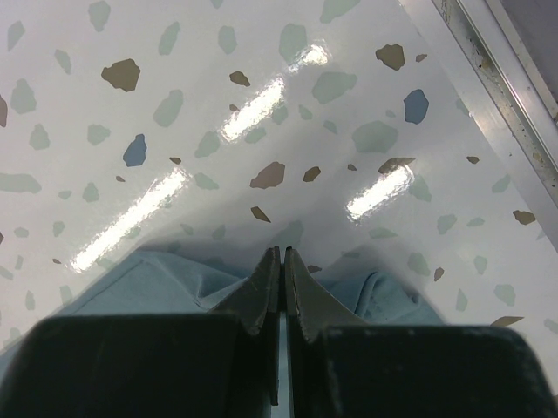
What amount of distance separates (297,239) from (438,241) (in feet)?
0.25

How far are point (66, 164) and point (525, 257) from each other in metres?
0.26

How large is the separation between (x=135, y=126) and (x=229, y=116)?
51 millimetres

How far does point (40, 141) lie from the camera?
18.4 centimetres

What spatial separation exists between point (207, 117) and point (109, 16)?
0.06 metres

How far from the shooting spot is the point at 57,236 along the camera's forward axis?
0.667ft

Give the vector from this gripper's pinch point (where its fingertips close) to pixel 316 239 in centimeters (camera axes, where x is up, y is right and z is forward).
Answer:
(0.4, 1.9, 4.4)

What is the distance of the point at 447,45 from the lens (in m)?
0.17

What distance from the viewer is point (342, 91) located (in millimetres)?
166

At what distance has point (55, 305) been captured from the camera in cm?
22.1

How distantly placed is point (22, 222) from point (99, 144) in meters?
0.07

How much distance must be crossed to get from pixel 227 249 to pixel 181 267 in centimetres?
3.0

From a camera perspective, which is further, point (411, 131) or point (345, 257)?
point (345, 257)

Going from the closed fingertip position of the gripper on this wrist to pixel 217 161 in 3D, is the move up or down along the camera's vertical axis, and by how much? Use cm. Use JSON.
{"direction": "up", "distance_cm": 4.6}

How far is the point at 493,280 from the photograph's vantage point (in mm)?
194

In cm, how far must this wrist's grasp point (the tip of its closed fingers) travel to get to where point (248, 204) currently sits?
5.0

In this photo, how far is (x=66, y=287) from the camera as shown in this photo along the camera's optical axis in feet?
0.71

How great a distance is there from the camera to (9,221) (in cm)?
20.2

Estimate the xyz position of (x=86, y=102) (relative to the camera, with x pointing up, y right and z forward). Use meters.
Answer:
(0.058, -0.103, 0.176)

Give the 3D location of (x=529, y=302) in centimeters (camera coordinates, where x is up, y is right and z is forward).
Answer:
(-5.1, 14.2, 19.7)

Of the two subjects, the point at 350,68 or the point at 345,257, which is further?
the point at 345,257

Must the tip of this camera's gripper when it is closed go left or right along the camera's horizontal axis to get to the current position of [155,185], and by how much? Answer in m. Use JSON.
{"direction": "left", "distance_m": 0.071}

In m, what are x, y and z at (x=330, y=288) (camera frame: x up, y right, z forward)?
(-0.044, 0.026, 0.202)

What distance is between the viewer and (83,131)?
18.1 cm

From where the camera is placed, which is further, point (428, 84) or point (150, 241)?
point (150, 241)
